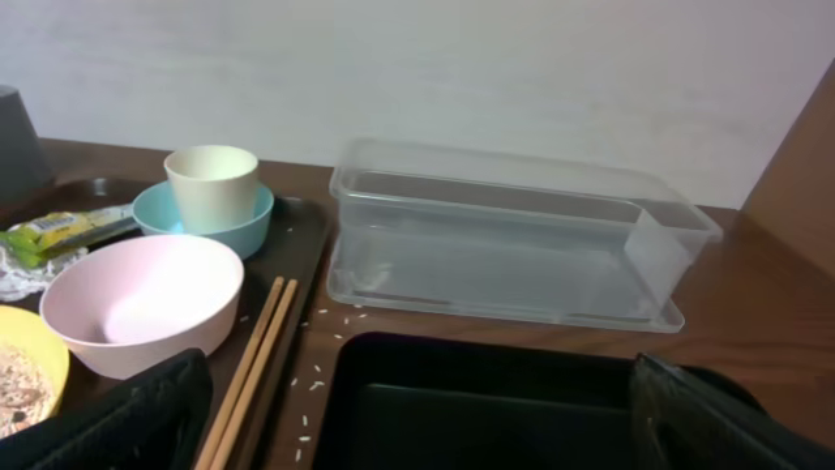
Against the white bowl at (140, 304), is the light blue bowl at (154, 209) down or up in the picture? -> up
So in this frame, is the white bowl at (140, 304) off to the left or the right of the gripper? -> left
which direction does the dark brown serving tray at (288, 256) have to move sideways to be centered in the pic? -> right
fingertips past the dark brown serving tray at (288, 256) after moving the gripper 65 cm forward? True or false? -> true
